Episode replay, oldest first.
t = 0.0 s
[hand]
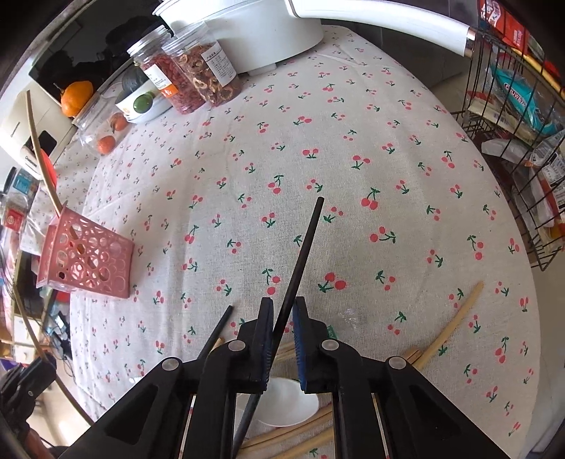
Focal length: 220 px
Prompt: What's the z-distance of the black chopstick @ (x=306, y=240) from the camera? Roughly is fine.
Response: roughly 0.14 meters

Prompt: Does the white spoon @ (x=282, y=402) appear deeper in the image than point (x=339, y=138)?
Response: no

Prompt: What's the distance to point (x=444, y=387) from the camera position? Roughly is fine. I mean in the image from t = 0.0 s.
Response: roughly 0.09 meters

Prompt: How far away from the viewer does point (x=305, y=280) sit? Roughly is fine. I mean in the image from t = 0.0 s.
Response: roughly 0.14 meters

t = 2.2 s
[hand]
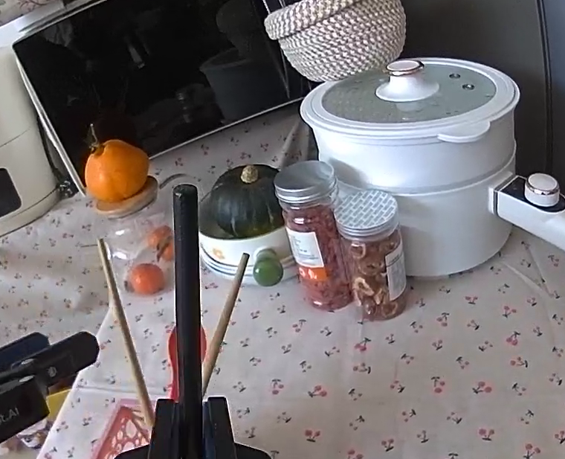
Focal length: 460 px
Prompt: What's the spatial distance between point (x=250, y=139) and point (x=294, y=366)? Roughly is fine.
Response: roughly 0.41 meters

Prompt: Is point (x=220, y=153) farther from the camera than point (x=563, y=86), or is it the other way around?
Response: point (x=220, y=153)

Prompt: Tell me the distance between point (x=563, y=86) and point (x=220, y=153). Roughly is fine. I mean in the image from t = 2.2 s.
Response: roughly 0.53 meters

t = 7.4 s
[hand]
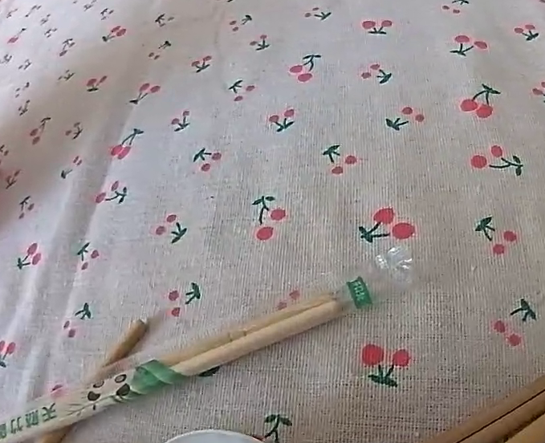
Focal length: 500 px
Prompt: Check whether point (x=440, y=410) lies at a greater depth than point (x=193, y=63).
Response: no

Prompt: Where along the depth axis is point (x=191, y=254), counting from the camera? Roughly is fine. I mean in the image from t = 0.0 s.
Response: roughly 0.17 meters

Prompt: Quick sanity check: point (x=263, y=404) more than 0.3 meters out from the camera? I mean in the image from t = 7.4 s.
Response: no

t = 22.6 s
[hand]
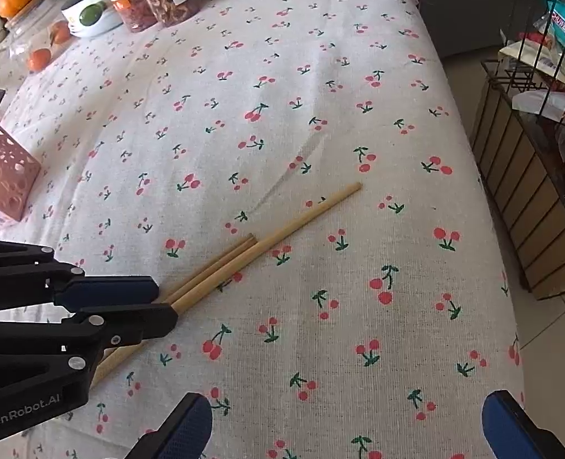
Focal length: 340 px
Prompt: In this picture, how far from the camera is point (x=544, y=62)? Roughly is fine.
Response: roughly 0.25 meters

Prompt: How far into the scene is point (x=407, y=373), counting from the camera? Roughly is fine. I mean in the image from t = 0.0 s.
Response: roughly 0.06 meters

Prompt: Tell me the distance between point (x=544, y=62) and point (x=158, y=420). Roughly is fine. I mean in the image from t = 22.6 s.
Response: roughly 0.44 meters

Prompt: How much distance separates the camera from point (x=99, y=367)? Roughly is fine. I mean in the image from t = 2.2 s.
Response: roughly 0.48 meters

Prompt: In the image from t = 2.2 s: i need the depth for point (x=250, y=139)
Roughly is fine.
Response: roughly 0.73 meters

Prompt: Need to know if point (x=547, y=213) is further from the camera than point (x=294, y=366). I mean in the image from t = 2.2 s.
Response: no

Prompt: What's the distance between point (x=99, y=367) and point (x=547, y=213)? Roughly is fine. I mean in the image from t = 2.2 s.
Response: roughly 0.50 meters

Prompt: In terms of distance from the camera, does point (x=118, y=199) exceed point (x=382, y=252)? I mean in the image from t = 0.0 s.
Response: yes

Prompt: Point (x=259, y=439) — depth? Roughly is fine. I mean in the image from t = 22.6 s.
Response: roughly 0.13 meters

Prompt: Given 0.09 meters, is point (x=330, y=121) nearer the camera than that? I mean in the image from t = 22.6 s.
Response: no

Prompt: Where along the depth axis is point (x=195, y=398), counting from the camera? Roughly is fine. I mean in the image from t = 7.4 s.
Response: roughly 0.14 meters

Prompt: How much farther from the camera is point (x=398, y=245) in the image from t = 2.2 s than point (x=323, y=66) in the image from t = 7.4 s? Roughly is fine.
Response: 0.21 meters

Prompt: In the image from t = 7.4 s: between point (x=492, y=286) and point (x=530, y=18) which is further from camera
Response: point (x=530, y=18)

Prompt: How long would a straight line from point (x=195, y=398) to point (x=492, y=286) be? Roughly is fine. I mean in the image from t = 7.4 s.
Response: roughly 0.10 meters

